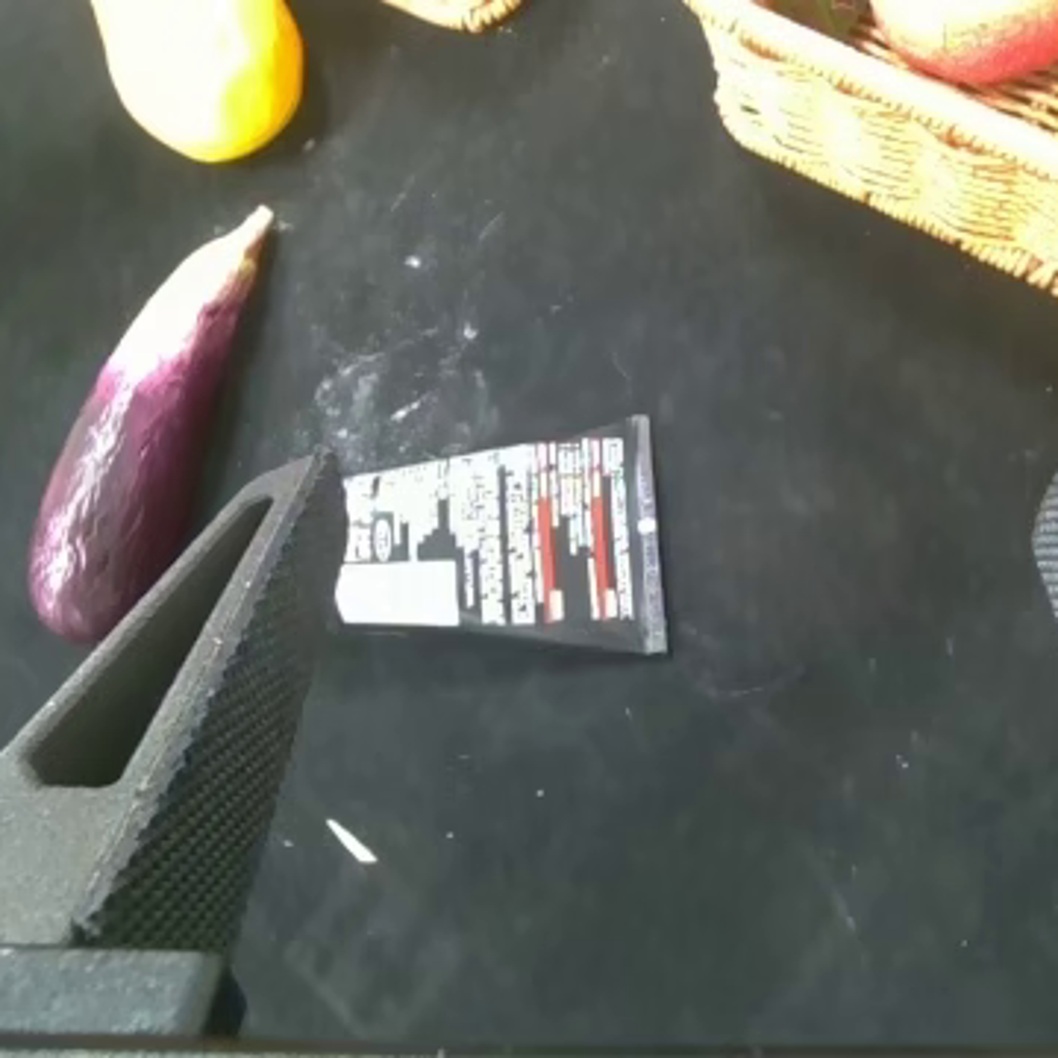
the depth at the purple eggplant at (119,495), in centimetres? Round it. 33
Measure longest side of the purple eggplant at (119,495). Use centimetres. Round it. 15
